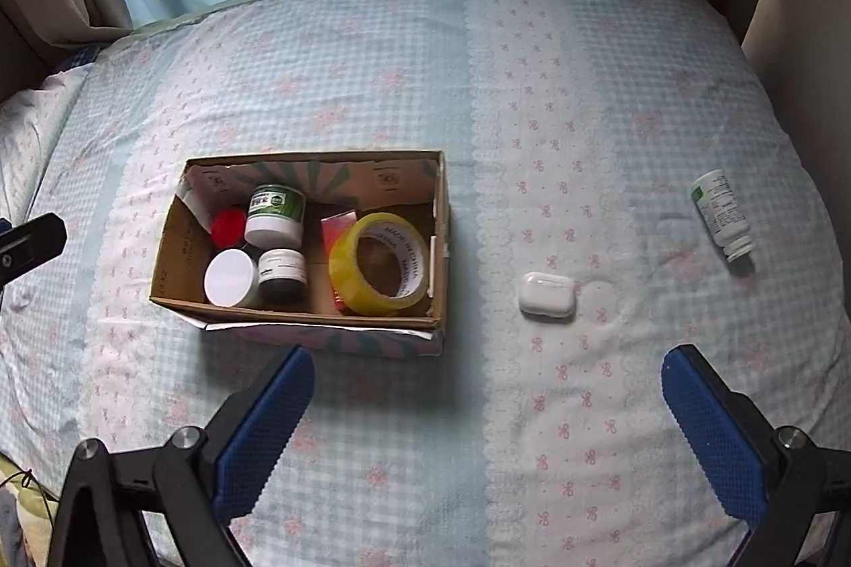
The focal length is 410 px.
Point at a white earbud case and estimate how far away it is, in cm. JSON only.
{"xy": [547, 295], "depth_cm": 41.6}
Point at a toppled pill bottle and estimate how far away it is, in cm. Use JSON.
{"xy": [723, 213], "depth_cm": 42.1}
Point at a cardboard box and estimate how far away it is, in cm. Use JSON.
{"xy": [170, 257], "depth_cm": 35.6}
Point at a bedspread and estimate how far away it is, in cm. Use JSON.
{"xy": [619, 109], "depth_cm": 53.0}
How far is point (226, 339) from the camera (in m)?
0.398
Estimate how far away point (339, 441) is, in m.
0.360
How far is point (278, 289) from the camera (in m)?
0.389
